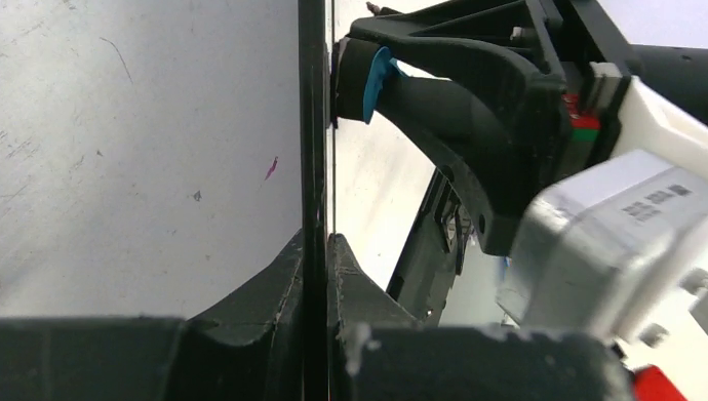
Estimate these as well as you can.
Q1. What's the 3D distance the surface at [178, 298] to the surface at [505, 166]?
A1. About 16 cm

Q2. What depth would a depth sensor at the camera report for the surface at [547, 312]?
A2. About 10 cm

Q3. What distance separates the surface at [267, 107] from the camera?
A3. About 25 cm

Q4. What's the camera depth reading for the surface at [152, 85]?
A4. About 18 cm

